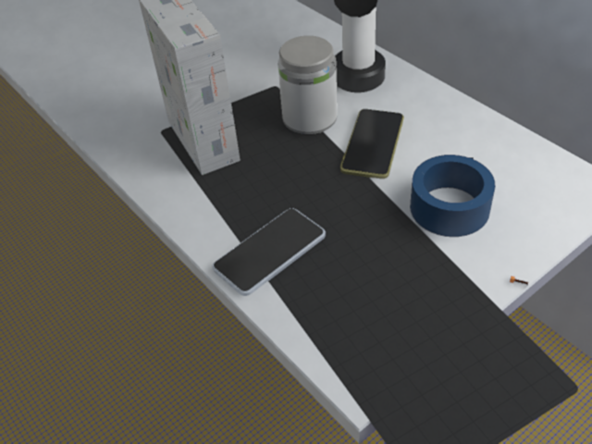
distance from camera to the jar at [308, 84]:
96.3 centimeters
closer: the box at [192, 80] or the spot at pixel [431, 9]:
the box at [192, 80]
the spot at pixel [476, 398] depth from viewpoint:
72.5 centimeters
